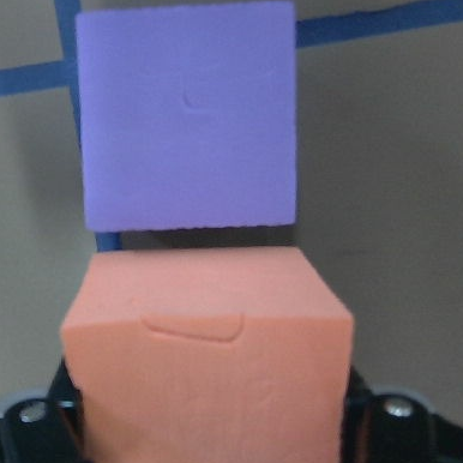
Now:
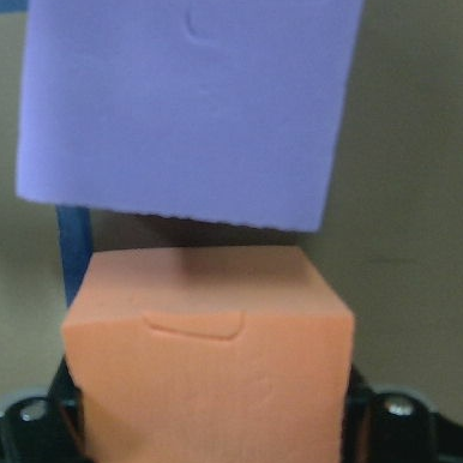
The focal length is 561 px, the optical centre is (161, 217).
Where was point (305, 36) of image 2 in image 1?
[260, 104]
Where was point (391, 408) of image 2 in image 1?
on the gripper
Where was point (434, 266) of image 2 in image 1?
[387, 254]
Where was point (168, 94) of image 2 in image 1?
[175, 147]
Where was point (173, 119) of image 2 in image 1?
[179, 163]
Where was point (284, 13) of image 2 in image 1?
[246, 91]
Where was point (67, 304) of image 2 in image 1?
hidden
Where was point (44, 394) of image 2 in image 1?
on the gripper
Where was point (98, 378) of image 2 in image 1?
moved
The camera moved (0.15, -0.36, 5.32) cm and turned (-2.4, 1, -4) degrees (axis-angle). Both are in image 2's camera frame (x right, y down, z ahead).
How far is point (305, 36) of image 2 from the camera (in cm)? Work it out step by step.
Match in image 1: (260, 104)
Lens distortion: small
Without the rotation = (260, 104) rotated by (2.4, -1, 4) degrees = (259, 87)
Parallax in y = 87 - 36 = 51 px
Pixels from centre = 87 - 217 = -130 px
Depth = (focal length · move down - pixels from centre · move ahead) / parallax = (561 · (-0.36) - (-130) · 5.32) / 51 = (-201.96 - (-691.6)) / 51 = 489.64 / 51 = 9.6 cm
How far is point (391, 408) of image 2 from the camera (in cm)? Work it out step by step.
Match in image 1: it moves with the camera, so can't triangulate
Estimated depth ≈ 10.6 cm
